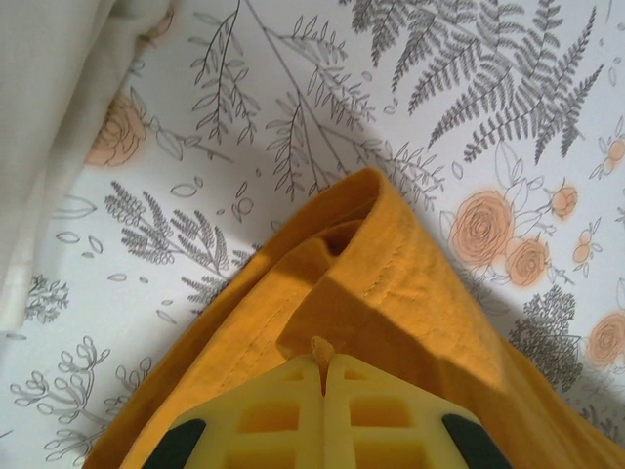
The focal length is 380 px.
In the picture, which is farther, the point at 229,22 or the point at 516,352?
the point at 516,352

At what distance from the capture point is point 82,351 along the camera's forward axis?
0.142 meters

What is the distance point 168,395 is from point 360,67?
0.493 ft

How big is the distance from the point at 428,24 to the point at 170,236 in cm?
13.6

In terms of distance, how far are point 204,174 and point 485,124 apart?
13.1cm

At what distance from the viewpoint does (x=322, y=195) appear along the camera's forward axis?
0.500 ft

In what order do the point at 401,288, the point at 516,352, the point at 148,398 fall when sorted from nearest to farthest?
1. the point at 401,288
2. the point at 148,398
3. the point at 516,352

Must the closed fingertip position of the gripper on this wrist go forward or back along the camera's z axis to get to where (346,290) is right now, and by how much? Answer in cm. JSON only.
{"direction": "forward", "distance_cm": 2.8}

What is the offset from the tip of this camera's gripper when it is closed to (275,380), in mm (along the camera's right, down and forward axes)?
(-10, -4, -16)

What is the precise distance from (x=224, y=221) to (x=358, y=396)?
96 mm

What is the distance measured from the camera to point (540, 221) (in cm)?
20.7

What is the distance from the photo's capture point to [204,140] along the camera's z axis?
5.49 inches

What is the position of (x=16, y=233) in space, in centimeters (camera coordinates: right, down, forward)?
(-8.6, -0.1, 10.8)

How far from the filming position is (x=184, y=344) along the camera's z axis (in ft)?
0.490

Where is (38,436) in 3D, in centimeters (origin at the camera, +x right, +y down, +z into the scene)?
(-10.6, 7.7, 14.4)

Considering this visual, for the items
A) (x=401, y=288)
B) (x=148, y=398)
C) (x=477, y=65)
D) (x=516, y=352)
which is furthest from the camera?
(x=516, y=352)

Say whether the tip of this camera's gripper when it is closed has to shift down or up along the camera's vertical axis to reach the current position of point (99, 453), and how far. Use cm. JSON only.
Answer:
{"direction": "down", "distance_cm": 4.8}

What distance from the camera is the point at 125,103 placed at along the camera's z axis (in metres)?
0.128

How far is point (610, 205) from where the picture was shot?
223mm

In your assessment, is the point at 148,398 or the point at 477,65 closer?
the point at 148,398

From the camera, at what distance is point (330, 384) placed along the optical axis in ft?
0.247

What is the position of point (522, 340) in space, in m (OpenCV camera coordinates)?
(0.123, 0.063, 0.225)

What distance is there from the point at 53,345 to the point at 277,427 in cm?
11.0

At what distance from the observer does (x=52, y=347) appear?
0.138 metres

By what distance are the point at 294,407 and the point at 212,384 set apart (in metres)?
0.085

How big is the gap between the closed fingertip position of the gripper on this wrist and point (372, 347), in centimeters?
3.9

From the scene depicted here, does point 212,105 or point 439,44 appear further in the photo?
point 439,44
